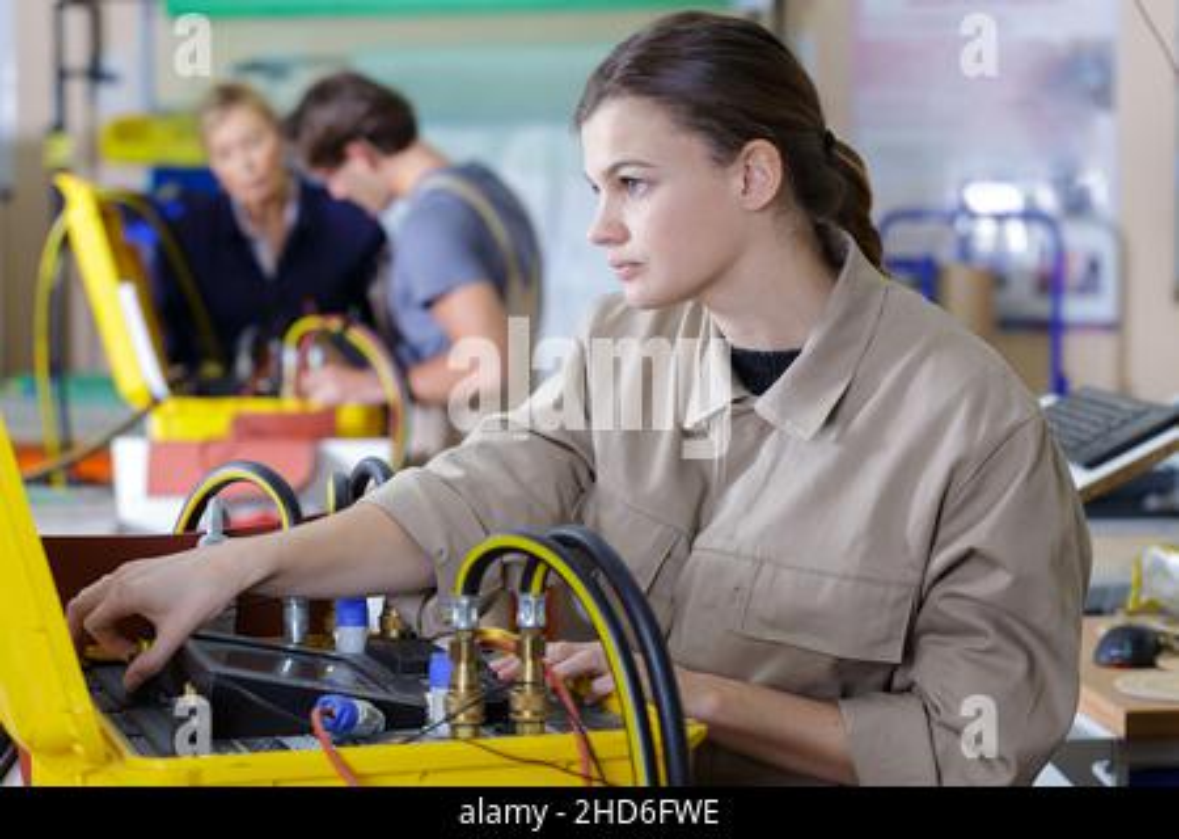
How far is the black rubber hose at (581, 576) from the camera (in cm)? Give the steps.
Edge pixels: (476, 546), (686, 783)
Physical span ≈ 21.2 cm
Span in the image = sqrt((686 - 476)^2 + (783 - 546)^2) = 317 px
Focal length ≈ 3160 px
Distance from the camera = focal length * physical span / span in the image = 3160 * 21.2 / 317 = 211.3 cm
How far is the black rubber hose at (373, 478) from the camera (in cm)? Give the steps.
Edge pixels: (348, 496), (392, 468)
Physical span ≈ 4.8 cm
Span in the image = sqrt((392 - 348)^2 + (496 - 468)^2) = 52 px
Distance from the camera = focal length * physical span / span in the image = 3160 * 4.8 / 52 = 291.7 cm
